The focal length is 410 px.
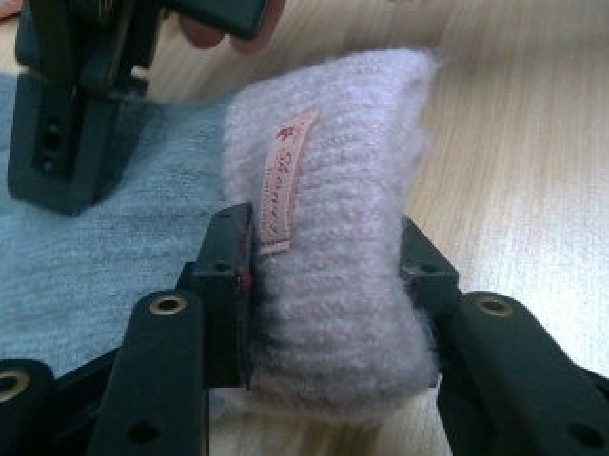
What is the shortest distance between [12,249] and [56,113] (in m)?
0.053

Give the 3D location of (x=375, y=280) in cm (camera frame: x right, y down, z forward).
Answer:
(1.3, 0.9, 7.6)

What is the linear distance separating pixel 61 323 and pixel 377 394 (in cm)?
8.6

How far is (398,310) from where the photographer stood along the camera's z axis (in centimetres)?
7.5

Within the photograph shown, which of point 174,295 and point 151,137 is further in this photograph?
point 151,137

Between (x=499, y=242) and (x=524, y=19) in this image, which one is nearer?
(x=499, y=242)

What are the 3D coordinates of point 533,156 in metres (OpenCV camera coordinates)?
(0.072, -0.022, 0.136)

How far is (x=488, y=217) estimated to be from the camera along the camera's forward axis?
127 millimetres

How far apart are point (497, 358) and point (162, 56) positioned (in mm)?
189

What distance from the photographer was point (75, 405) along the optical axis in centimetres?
6.0

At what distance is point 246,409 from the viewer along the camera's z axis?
0.319 feet

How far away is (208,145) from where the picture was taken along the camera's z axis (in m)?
0.135

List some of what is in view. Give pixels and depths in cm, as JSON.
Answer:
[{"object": "knit glove", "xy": [101, 228], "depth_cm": 12.4}]

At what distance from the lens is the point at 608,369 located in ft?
0.336

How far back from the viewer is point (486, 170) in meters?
0.136

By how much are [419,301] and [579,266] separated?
0.065 meters

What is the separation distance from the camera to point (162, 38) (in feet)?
0.649

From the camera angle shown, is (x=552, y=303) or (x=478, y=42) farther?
(x=478, y=42)
